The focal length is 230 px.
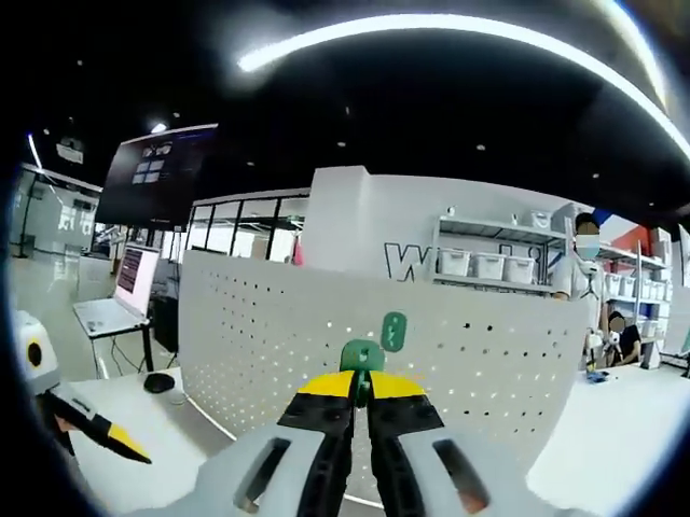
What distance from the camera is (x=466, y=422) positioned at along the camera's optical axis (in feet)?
0.643

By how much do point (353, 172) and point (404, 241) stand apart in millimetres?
1150

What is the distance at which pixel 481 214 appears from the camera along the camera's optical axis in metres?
2.434

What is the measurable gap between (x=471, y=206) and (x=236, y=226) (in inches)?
175.27

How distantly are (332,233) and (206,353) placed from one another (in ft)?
8.305

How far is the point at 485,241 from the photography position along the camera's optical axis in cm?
239.4

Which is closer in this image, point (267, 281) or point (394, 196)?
point (267, 281)

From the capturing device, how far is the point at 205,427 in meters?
0.306

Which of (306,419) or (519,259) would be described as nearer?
(306,419)

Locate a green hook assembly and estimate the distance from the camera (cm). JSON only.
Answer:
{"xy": [360, 354], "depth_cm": 12.4}

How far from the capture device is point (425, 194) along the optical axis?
269.5 cm

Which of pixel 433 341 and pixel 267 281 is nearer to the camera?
pixel 433 341

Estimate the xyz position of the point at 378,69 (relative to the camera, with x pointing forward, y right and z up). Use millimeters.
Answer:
(1515, 204, 1784)

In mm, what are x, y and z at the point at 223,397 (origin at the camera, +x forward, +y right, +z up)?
(323, -251, -253)

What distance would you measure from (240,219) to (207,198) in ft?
4.855

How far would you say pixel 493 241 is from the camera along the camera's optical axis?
2369mm

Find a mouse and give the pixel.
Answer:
(160,381)

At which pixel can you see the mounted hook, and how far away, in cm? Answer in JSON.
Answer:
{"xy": [395, 330], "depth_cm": 23.8}

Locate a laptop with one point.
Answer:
[116,302]

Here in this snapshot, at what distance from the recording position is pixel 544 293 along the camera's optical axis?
1.904 meters

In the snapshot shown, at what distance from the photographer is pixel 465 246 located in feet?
8.045
